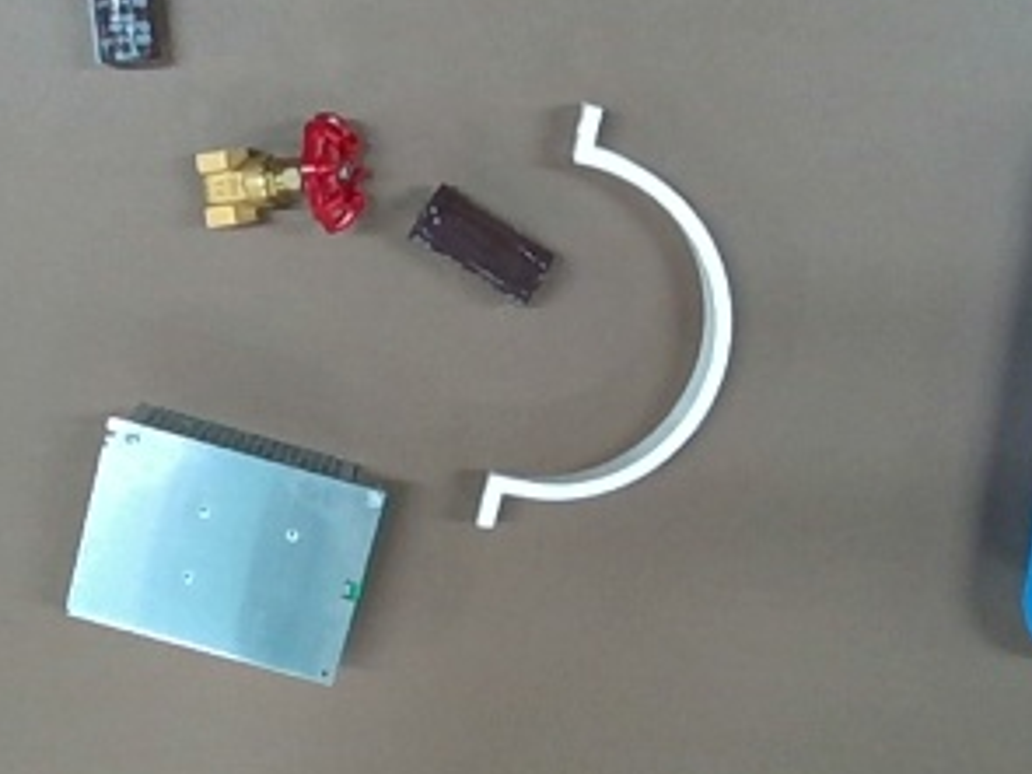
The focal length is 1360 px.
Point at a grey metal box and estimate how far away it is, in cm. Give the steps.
Position in the image: (225, 541)
Opposite edges: (88, 504), (362, 578)
Size in the image = sqrt((362 - 88)^2 + (578 - 504)^2) = 284 px
Real size ≈ 13.0 cm
Distance = focal length * real size / size in the image = 1360 * 13.0 / 284 = 62.3 cm
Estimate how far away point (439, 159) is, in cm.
62.3
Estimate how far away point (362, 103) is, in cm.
62.0
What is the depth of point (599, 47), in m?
0.61
